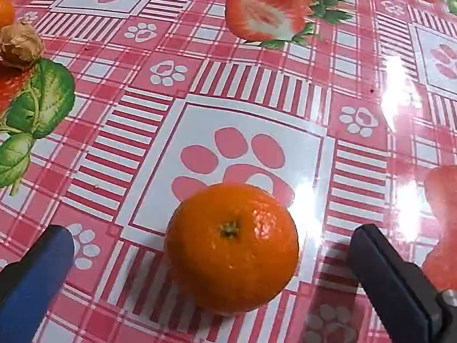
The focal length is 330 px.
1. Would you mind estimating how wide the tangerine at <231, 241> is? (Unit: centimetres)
3.6 cm
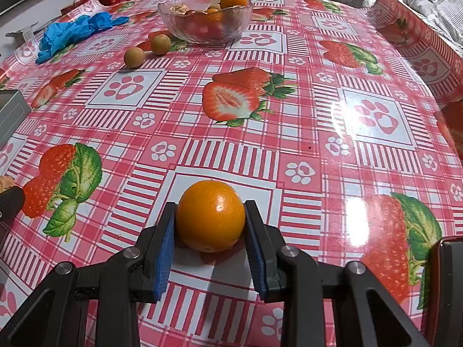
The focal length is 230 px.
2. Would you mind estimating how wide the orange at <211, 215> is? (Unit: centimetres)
3.3 cm
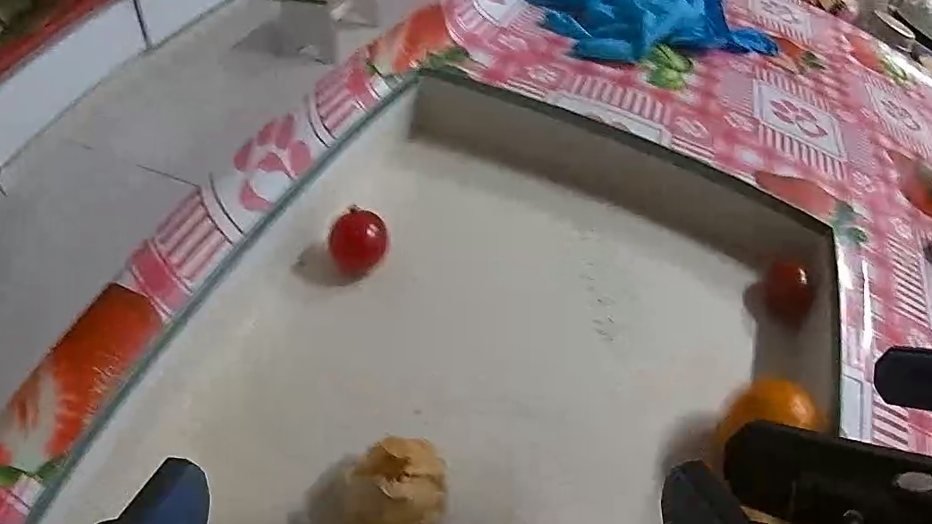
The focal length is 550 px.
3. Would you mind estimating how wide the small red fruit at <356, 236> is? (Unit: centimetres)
2.4 cm
